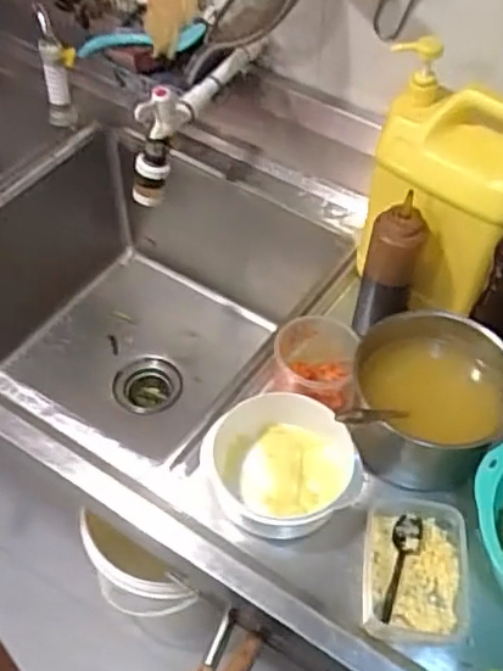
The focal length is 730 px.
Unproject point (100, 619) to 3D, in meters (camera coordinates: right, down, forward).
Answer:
(-0.307, 0.577, 1.456)

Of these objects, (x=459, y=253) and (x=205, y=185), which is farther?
(x=205, y=185)

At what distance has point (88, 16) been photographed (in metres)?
1.16

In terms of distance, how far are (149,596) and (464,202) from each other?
30.96 inches

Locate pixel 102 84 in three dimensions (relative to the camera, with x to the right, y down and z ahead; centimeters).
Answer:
(-25.0, -42.1, 126.0)

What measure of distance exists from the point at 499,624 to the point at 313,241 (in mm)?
612

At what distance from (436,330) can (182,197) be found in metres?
0.59

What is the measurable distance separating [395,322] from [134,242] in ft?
2.44

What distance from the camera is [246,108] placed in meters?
1.14

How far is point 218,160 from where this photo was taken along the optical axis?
1198mm

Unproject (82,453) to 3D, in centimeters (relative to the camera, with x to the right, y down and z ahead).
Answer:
(-19.1, 13.4, 81.9)

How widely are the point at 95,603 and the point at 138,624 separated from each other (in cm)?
10.3

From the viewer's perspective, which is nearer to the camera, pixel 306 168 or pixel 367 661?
pixel 367 661

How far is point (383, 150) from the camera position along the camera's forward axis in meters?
0.86

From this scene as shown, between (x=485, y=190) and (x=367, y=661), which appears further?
(x=485, y=190)

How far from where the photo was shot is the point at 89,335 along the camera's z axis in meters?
1.31

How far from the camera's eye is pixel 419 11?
0.91m

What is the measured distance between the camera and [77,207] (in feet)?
4.68

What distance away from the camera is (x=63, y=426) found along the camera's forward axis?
33.74 inches

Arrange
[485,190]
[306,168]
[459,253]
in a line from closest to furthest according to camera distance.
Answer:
[485,190] → [459,253] → [306,168]

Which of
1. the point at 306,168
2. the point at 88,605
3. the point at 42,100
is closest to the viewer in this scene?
the point at 306,168

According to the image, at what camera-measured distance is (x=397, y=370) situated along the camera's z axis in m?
0.84

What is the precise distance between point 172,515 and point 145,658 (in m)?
0.77
